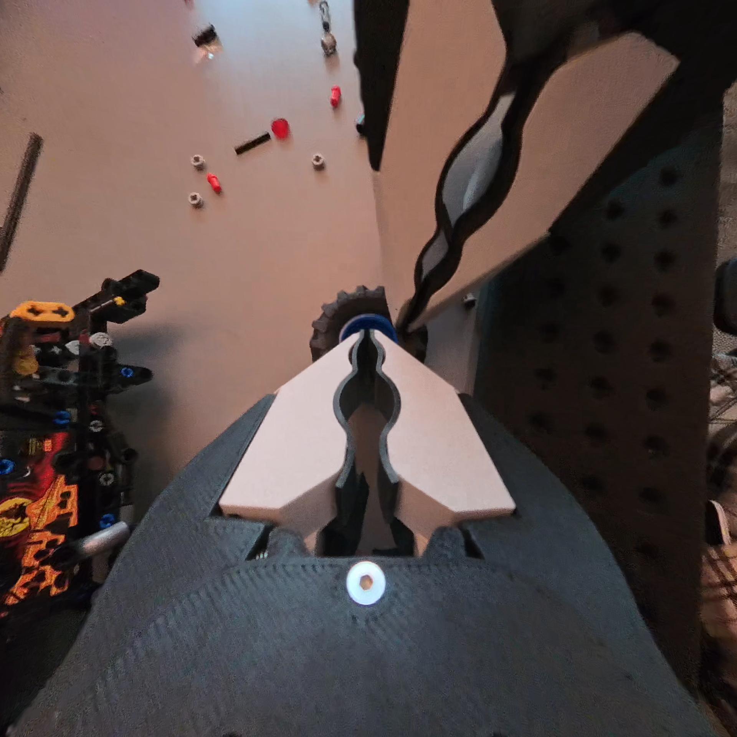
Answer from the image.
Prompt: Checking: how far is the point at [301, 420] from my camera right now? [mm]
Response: 86

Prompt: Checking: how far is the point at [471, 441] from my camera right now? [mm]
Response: 79

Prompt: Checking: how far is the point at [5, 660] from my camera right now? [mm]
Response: 94

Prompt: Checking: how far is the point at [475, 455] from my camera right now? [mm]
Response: 75

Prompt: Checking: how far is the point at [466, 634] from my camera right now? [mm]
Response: 44

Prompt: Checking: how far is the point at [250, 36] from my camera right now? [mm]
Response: 206

